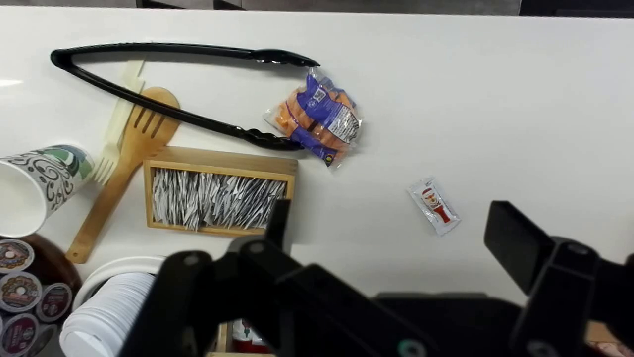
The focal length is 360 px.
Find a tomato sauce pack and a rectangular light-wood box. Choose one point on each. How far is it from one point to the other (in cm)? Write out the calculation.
Tomato sauce pack: pixel (434, 206), depth: about 50.7 cm
Rectangular light-wood box: pixel (222, 158), depth: about 45.2 cm
Offset in the image plane: about 28.8 cm
Depth offset = 50.7 - 45.2 = 5.5 cm
Total distance = sqrt(offset in the image plane^2 + depth offset^2) = sqrt(28.8^2 + 5.5^2) = 29.3 cm
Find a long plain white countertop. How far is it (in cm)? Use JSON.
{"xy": [525, 109], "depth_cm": 46.0}
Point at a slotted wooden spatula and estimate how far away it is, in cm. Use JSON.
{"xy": [127, 165], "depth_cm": 47.8}
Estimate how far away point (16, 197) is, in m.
0.38
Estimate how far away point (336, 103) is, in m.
0.43
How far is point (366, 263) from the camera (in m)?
0.54
